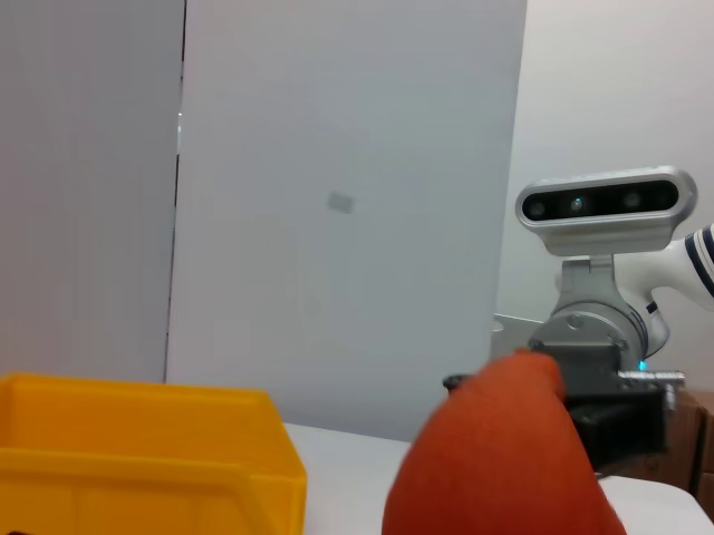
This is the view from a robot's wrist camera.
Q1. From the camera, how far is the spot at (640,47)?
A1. 241.9 cm or so.

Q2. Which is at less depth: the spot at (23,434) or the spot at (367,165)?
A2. The spot at (23,434) is nearer.

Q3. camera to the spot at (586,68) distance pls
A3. 243.2 cm.

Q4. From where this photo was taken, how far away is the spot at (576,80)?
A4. About 243.8 cm from the camera.

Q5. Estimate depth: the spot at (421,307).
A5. Roughly 84.7 cm.

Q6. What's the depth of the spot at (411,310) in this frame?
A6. It's 84.7 cm away.

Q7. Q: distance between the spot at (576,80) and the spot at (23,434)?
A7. Straight line: 235.1 cm.

